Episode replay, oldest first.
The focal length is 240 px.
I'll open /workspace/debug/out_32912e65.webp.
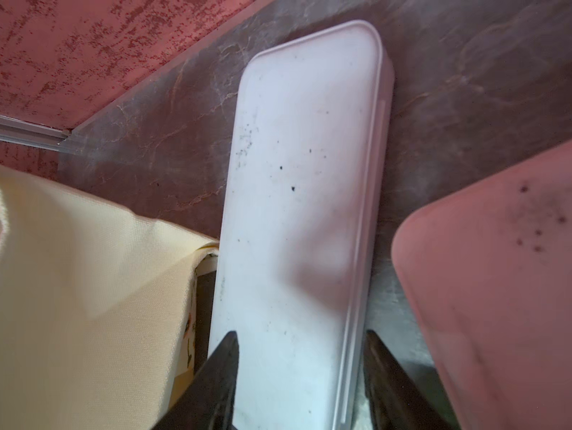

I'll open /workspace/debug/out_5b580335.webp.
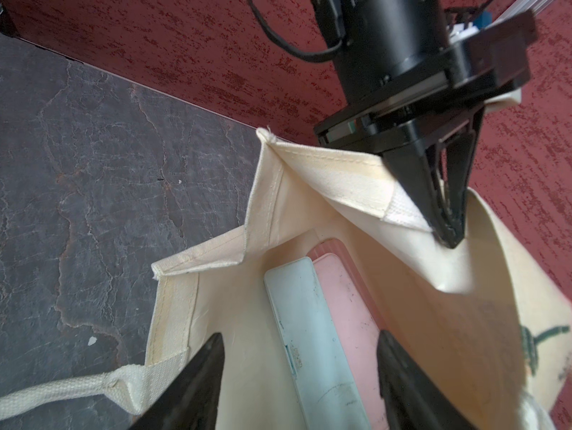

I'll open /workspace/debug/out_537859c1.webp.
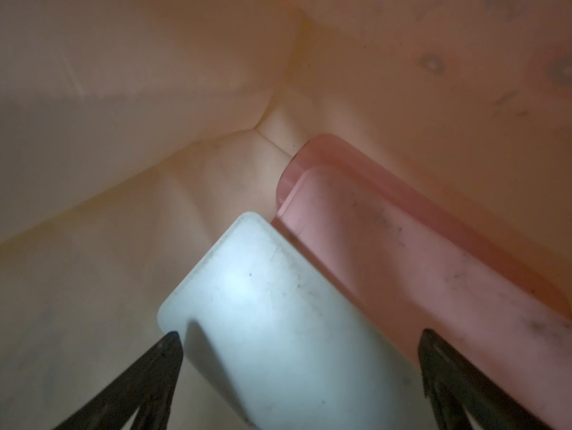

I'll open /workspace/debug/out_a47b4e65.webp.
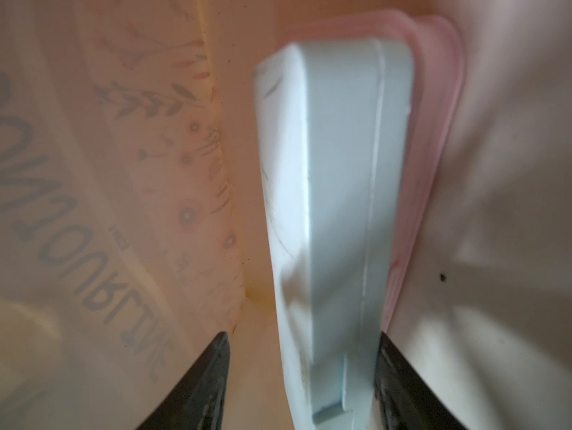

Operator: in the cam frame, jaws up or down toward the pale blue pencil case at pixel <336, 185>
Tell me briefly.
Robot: Nudge it up.
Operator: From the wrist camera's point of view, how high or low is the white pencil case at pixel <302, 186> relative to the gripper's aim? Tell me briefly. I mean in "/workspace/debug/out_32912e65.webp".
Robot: Looks like 1.8 in up.
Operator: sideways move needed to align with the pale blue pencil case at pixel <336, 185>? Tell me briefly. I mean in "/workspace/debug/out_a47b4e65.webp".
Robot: 0.3 in to the right or so.
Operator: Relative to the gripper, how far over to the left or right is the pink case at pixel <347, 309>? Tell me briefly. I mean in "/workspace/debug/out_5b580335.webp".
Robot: 2.5 in to the right or so.
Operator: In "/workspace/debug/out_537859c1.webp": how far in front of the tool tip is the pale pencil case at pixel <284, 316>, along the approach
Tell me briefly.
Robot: Roughly 0.6 in.
